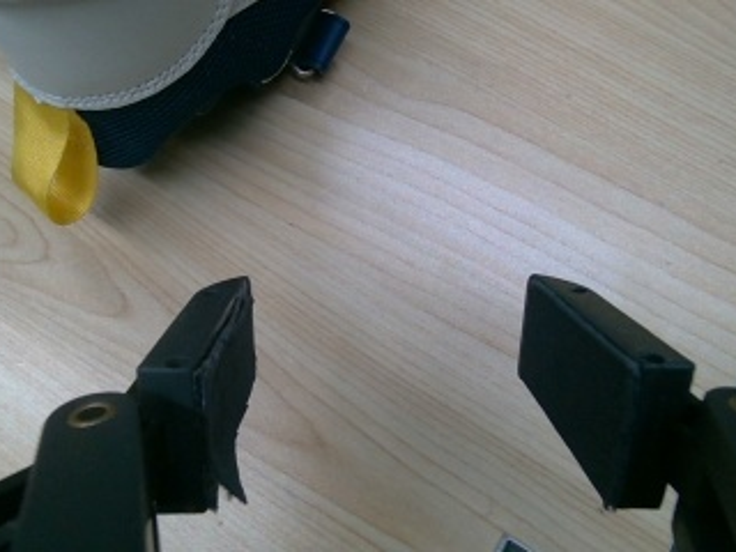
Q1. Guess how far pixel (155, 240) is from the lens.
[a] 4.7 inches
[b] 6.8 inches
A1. b

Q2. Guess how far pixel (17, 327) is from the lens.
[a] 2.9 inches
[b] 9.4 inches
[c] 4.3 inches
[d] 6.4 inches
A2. d

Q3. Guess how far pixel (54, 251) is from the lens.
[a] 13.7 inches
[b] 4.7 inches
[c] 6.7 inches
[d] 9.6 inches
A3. c

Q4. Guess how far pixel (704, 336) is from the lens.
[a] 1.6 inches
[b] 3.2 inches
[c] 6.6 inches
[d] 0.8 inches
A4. c

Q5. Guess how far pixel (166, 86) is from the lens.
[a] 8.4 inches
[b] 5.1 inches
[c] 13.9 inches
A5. b

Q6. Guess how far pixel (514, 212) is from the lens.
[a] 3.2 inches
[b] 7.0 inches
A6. b

